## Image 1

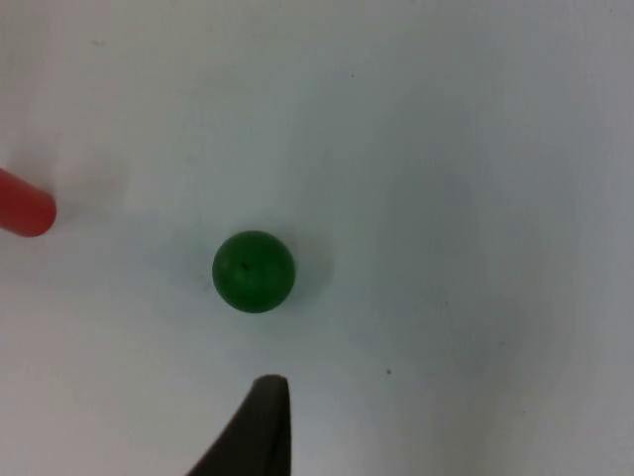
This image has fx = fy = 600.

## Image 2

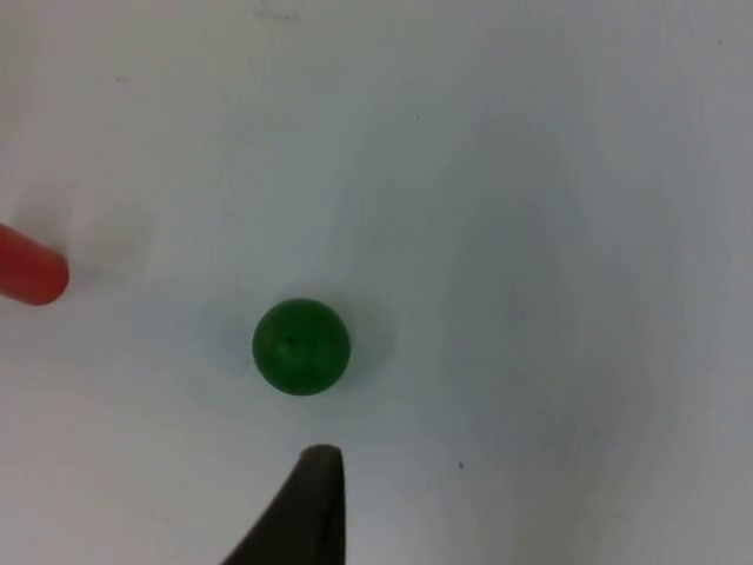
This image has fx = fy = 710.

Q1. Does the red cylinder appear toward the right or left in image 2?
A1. left

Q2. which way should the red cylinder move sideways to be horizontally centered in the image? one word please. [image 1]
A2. right

